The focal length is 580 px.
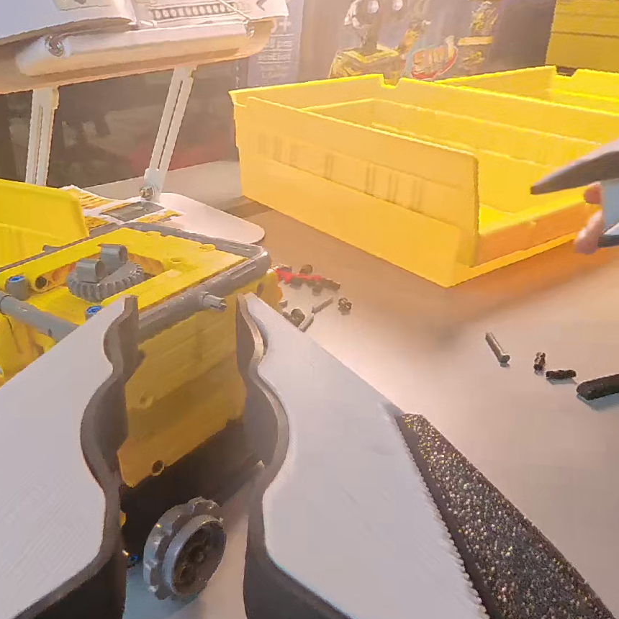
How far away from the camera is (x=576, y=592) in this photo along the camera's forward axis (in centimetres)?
7.3

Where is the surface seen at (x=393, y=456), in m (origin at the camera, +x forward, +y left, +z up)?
(0.090, -0.011, -0.023)

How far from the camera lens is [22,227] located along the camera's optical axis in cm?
31.4

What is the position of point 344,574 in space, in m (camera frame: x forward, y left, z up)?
(0.070, -0.003, -0.032)

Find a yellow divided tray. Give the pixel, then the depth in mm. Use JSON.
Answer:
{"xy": [368, 150], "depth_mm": 482}

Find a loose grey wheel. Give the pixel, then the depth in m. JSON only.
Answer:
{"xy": [184, 546], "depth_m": 0.195}

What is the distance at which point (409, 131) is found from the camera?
69.6 cm

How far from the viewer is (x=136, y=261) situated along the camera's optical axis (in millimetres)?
229

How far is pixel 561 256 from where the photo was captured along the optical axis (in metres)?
0.548

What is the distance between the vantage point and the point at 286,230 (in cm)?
55.7

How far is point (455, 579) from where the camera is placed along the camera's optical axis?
0.236ft

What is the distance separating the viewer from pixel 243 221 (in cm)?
56.1
